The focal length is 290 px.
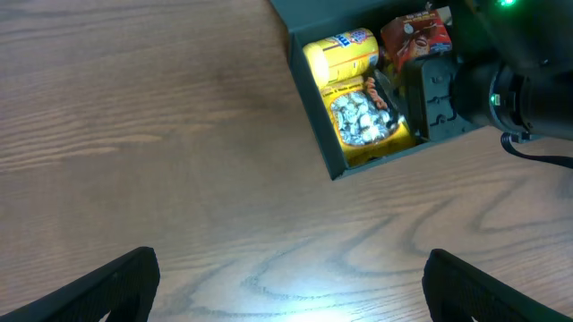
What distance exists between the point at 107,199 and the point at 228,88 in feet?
0.72

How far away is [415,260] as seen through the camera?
37.9 cm

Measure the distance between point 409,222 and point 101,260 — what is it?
15.91 inches

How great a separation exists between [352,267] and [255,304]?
13.1 centimetres

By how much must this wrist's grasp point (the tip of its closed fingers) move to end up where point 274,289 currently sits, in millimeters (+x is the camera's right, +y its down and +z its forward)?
(-17, 128, 272)

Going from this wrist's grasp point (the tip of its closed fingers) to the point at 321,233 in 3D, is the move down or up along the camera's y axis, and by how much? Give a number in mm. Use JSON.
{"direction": "down", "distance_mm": 60}

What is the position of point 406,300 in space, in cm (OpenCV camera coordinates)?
(15.1, 17.7, 37.0)

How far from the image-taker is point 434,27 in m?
0.35

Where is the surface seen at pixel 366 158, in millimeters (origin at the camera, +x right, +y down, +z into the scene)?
(100, -4, 374)

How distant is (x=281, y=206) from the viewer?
0.39 m

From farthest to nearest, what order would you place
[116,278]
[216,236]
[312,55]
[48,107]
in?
[48,107] > [216,236] > [312,55] > [116,278]

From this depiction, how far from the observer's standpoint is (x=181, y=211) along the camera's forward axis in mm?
382

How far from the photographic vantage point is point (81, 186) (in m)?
0.38

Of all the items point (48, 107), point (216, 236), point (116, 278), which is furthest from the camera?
point (48, 107)

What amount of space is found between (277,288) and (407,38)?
346 mm

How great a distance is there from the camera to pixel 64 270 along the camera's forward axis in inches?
14.35

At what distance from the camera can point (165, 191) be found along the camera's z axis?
0.39 metres

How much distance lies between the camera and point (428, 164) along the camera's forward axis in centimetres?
40.4

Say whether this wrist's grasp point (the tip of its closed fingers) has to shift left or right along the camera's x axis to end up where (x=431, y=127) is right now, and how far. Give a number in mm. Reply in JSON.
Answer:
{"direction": "right", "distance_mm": 114}

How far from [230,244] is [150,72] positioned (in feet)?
0.88

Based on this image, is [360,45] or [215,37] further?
[215,37]

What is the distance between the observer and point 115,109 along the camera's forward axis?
405 mm

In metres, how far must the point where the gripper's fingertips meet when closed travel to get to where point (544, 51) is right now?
0.13

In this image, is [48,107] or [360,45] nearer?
[360,45]

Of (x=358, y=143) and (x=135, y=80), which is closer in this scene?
(x=358, y=143)

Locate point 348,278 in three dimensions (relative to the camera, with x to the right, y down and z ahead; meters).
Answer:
(0.077, 0.150, 0.372)

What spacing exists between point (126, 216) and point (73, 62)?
0.24 m
